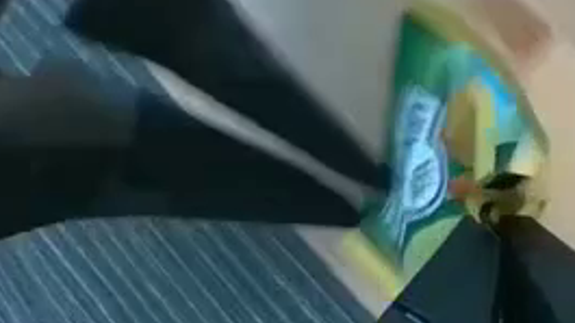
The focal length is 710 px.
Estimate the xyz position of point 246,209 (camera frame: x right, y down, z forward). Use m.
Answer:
(-0.007, 0.009, 0.140)

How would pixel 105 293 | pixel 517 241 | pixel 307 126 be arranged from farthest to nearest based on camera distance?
pixel 105 293
pixel 307 126
pixel 517 241

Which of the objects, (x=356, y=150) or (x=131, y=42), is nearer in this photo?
(x=131, y=42)

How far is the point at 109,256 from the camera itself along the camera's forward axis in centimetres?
22.6

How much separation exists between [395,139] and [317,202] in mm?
20

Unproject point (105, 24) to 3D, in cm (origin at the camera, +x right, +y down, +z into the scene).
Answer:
(-2.6, -2.1, 11.3)

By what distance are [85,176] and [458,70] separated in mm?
66

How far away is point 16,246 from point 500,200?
19.6cm

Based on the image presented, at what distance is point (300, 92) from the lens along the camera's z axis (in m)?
0.132

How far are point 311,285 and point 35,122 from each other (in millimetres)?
78

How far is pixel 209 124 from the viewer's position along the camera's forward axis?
0.142 metres

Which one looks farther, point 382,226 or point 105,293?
point 105,293

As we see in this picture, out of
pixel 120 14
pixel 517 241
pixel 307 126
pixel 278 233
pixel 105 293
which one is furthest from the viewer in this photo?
pixel 105 293

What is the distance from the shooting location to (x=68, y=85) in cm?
13.7

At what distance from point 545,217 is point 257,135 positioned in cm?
6.0

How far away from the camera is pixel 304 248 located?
0.175 metres

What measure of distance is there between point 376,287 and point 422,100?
0.049 meters

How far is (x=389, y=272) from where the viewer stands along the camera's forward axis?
155 mm

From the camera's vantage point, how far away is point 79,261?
236 millimetres

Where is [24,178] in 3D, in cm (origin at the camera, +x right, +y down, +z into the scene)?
(-3.9, 0.3, 12.0)

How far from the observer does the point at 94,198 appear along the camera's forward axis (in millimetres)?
130

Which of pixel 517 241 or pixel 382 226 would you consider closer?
pixel 517 241

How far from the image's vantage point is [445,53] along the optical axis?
13.0 cm
